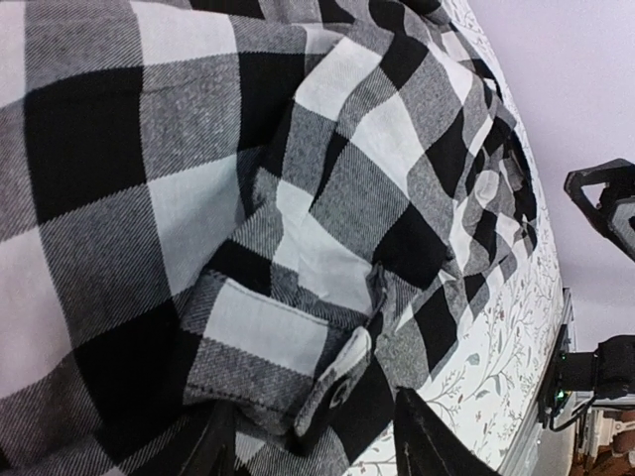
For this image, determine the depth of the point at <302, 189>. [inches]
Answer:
5.2 in
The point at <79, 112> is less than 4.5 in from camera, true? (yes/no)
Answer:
yes
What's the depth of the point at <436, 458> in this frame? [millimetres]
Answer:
58 mm
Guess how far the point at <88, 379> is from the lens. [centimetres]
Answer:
8.4 cm
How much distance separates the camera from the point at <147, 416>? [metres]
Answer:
0.086 m
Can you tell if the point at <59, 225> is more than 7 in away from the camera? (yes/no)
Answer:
no
